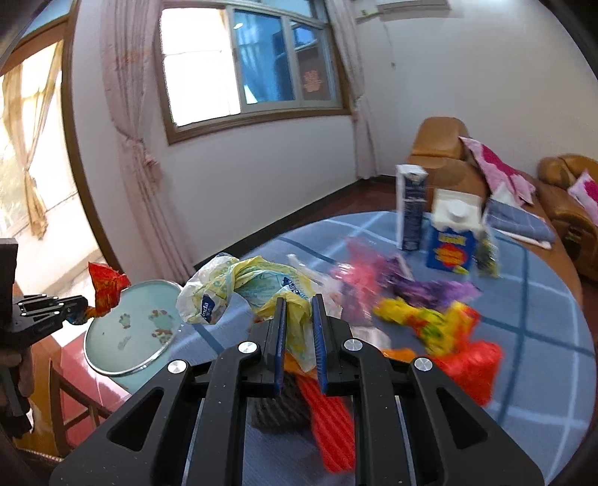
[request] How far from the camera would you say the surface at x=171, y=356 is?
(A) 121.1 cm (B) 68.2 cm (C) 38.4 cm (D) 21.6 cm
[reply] D
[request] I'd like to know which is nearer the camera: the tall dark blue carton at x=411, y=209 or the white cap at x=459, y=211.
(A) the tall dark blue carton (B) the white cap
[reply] B
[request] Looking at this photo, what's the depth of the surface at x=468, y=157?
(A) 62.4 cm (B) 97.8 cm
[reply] B
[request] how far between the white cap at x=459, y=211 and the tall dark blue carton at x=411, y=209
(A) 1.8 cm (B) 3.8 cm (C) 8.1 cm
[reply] C
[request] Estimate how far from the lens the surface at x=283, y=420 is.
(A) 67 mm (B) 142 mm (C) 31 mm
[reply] B
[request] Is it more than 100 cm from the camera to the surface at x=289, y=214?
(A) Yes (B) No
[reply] A
